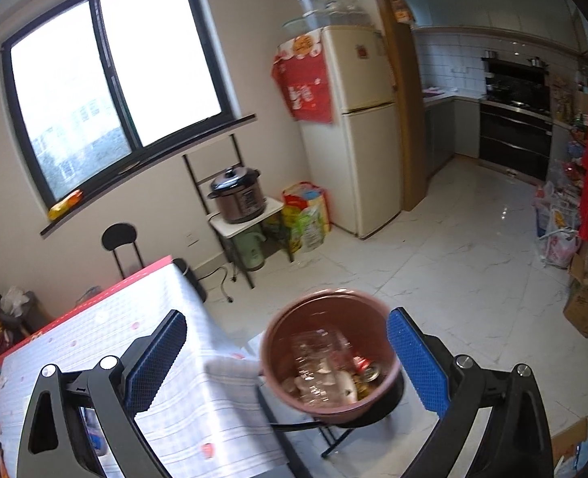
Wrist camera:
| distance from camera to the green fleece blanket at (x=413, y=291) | not in frame |
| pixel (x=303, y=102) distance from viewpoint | 1.4m |
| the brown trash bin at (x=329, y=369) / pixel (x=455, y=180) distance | 2.3m |
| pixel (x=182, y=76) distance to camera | 1.2m |
